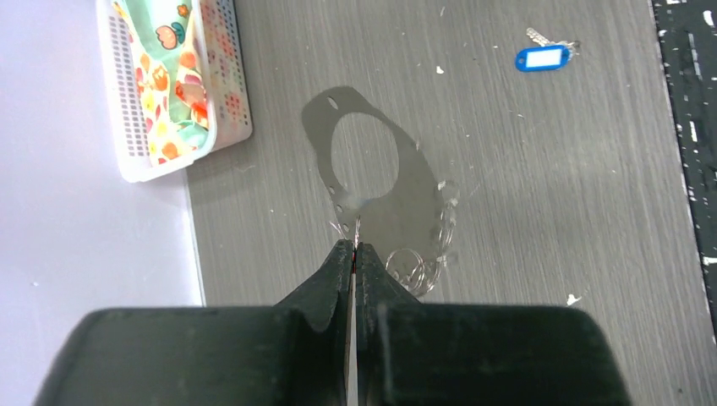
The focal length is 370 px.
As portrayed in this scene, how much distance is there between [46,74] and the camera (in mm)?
558

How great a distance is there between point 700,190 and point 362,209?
1.096 feet

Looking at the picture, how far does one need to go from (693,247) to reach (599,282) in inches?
3.02

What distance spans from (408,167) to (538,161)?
14.2cm

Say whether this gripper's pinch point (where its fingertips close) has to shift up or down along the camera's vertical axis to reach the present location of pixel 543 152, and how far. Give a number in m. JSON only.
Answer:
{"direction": "up", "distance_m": 0.070}

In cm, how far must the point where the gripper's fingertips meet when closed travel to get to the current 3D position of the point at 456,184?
29.0

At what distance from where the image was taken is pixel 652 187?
1.045 ft

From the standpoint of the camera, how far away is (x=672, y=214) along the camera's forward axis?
1.025 ft

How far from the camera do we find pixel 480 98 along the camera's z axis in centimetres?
39.3

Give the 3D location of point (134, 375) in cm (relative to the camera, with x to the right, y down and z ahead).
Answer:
(-1.9, 1.5, 3.1)

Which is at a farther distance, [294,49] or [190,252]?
[190,252]

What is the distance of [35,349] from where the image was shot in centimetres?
50.2

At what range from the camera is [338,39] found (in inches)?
19.17

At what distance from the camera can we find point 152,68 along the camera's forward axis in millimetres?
609

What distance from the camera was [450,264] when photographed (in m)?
0.42

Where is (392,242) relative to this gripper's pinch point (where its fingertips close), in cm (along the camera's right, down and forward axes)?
(4.6, 2.9, 31.2)

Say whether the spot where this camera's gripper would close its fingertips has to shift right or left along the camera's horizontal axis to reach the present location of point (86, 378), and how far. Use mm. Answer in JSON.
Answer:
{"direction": "left", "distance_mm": 21}

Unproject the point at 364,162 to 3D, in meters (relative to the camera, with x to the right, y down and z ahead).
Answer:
(0.009, -0.055, 0.476)

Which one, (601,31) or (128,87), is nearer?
(601,31)

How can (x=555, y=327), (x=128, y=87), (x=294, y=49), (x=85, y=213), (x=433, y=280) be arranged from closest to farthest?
(x=555, y=327), (x=433, y=280), (x=294, y=49), (x=85, y=213), (x=128, y=87)

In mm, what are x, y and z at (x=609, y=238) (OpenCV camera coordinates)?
(235, 31, 338)

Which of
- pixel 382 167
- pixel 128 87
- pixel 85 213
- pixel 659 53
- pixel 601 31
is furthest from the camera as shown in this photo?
pixel 128 87

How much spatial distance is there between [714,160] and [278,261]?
51.6 centimetres

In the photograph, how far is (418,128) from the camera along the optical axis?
433 millimetres

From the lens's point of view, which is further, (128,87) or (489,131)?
(128,87)

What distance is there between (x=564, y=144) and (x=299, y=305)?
35.4 cm

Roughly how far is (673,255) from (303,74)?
471mm
